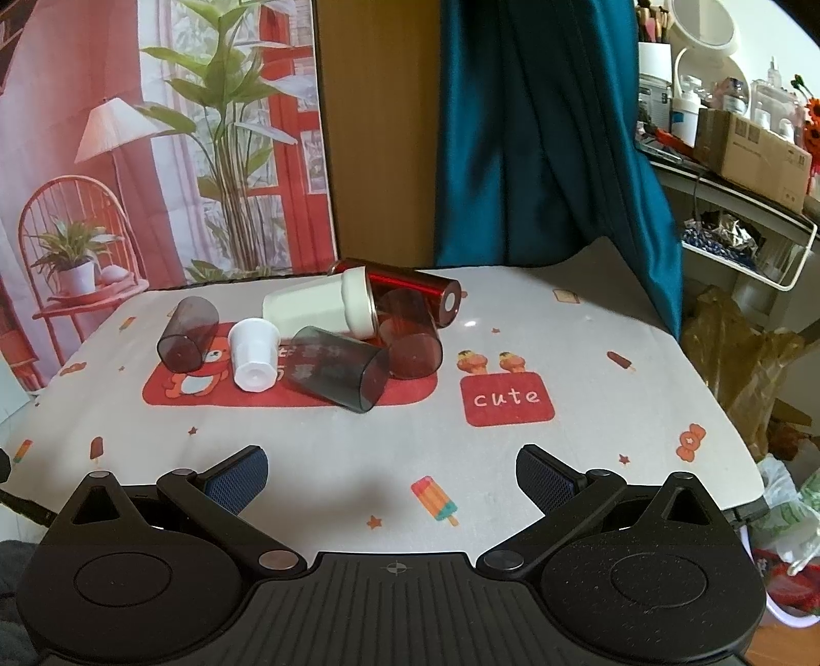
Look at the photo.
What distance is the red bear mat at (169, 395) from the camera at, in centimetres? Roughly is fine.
39 centimetres
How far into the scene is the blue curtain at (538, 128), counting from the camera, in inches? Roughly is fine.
16 inches
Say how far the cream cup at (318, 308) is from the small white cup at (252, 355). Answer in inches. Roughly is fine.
4 inches
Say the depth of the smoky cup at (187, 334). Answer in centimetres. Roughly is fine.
40 centimetres
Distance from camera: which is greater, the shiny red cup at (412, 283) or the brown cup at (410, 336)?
the shiny red cup
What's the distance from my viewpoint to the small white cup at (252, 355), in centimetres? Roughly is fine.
37 centimetres
